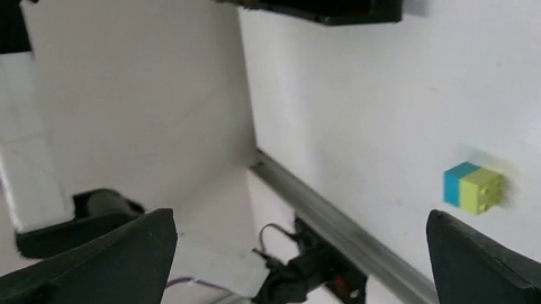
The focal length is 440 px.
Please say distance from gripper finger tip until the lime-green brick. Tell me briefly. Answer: Something like 27.7 centimetres.
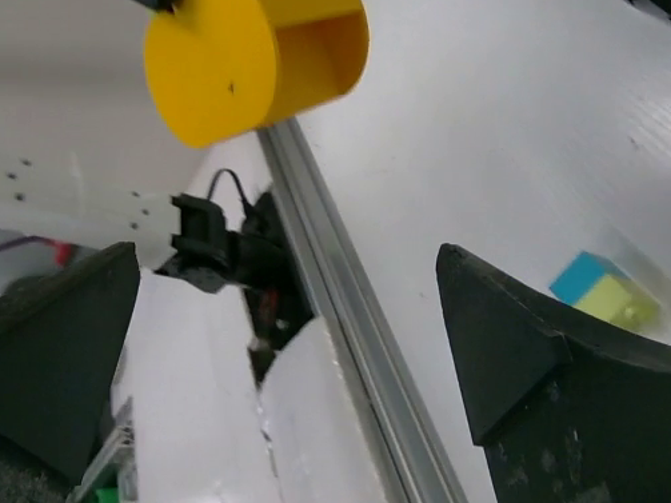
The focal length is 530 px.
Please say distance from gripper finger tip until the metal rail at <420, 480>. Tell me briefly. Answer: Something like 34.1 centimetres.
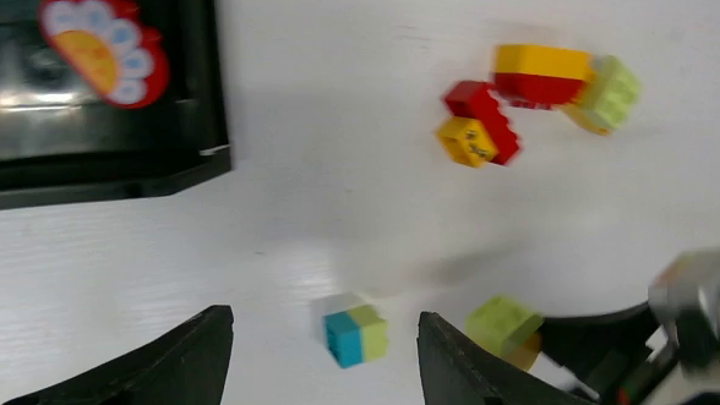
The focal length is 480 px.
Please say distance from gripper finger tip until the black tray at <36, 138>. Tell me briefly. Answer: Something like 22.0 centimetres.
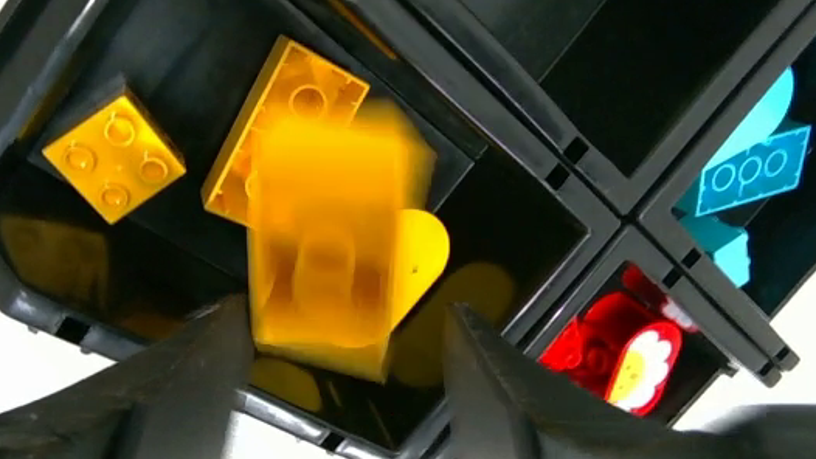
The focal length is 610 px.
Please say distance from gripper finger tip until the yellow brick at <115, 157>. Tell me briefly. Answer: Something like 10.1 centimetres.
